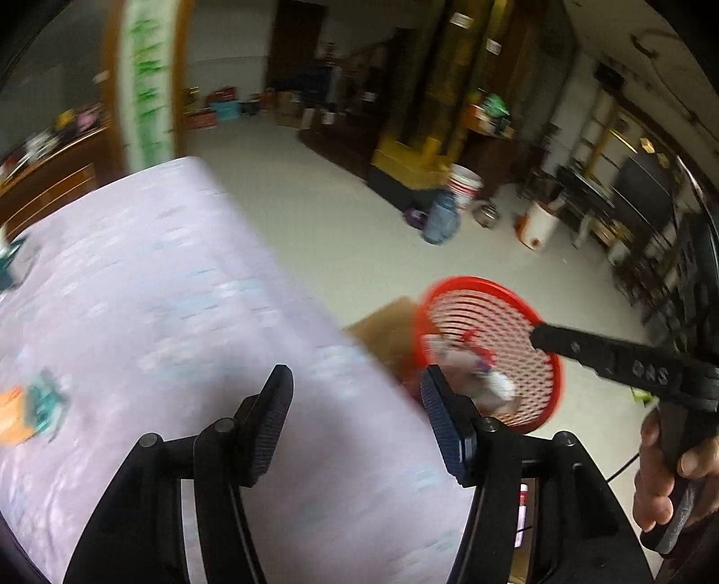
Operator: Compute the depth of the blue jug @ [443, 222] in camera coordinates.
(A) 2.6 metres (B) 4.1 metres (C) 1.6 metres
Robot: C
Operator: Compute the depth of the cardboard box @ [382, 332] in camera coordinates.
(A) 0.2 metres (B) 0.3 metres (C) 0.1 metres (D) 0.5 metres
Robot: D
Operator: Compute the depth of the spot at pixel [528, 105] in camera coordinates.
(A) 2.7 metres (B) 1.3 metres (C) 5.5 metres
Robot: A
Operator: Compute the depth of the spot at pixel [357, 126] in camera coordinates.
(A) 4.5 metres (B) 2.5 metres
Robot: B
Operator: Compute the depth of the spot at pixel [142, 410] in camera coordinates.
(A) 0.6 metres (B) 0.2 metres (C) 0.3 metres
Robot: B
Operator: Compute the depth of the spot at pixel [522, 215] in camera coordinates.
(A) 1.2 metres (B) 2.6 metres
Robot: B
Operator: Checking: how far is the spot at pixel [531, 221] from my camera right now?
(A) 0.8 metres (B) 1.3 metres (C) 2.0 metres
Robot: C
Operator: Which sits further from the lens, the spot at pixel [274, 431] or the spot at pixel [367, 374]?
(A) the spot at pixel [367, 374] (B) the spot at pixel [274, 431]
Robot: A
